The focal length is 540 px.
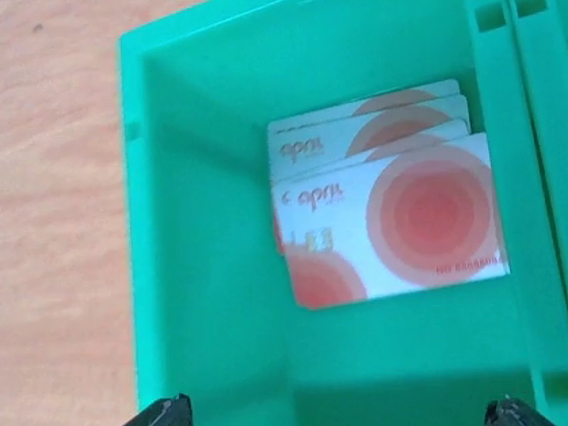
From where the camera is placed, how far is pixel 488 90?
0.126m

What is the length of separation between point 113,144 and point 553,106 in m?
0.227

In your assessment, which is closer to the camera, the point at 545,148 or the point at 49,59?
the point at 545,148

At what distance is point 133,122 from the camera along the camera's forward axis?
175mm

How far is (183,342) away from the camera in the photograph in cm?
16.6

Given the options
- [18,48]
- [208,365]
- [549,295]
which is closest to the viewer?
[549,295]

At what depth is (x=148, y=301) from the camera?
16.2 cm

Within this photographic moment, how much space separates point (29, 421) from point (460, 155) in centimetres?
25.3

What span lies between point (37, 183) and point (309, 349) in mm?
188

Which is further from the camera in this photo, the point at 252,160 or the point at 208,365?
the point at 252,160

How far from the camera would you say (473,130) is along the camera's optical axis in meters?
0.200

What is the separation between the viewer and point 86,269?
0.283 m

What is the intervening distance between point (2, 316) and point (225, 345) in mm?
182

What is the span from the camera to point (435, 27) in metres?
0.174

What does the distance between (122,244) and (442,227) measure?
0.160m

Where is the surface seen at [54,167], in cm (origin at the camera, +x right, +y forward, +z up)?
(-12.4, 30.5, 2.4)

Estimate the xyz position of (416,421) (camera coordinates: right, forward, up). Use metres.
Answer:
(0.050, 0.193, -0.078)

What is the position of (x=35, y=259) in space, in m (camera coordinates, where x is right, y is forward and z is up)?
(-0.134, 0.300, -0.026)

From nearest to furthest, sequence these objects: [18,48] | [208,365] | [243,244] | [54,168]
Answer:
[208,365], [243,244], [54,168], [18,48]

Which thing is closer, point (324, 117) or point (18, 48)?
point (324, 117)

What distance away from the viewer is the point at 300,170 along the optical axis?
8.89 inches

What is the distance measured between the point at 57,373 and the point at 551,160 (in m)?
0.260

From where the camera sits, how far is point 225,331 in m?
0.185
